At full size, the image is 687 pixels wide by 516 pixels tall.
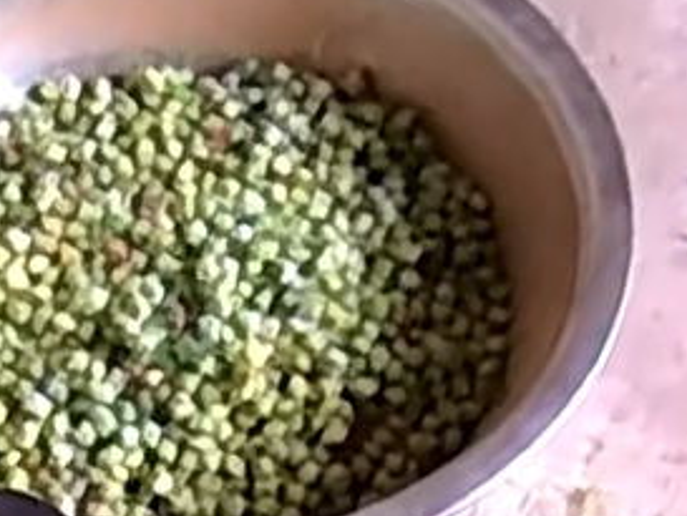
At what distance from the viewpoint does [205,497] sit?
0.793 m

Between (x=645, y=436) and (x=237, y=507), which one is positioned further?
(x=645, y=436)

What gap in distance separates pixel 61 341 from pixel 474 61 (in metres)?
0.282

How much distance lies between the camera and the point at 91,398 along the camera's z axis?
80.6 centimetres

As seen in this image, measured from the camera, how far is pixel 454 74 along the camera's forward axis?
2.966 ft

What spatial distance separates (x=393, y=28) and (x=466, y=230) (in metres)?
0.129

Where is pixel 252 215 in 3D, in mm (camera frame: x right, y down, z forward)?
(-51, -24, 861)

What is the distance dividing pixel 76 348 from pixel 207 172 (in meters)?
0.136

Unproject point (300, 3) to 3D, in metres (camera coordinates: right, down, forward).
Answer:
(-0.027, -0.152, 0.941)

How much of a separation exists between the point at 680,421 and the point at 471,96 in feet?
0.723

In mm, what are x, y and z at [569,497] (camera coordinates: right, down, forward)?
(126, 133, 864)

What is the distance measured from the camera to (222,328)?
0.816m

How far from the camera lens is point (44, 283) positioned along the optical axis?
848 mm

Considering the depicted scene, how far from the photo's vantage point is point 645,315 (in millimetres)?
941

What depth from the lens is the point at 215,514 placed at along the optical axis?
0.792m

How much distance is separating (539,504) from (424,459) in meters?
0.085

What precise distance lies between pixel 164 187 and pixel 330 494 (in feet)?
0.679

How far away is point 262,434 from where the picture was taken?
80.6cm

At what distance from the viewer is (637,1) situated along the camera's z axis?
42.73 inches
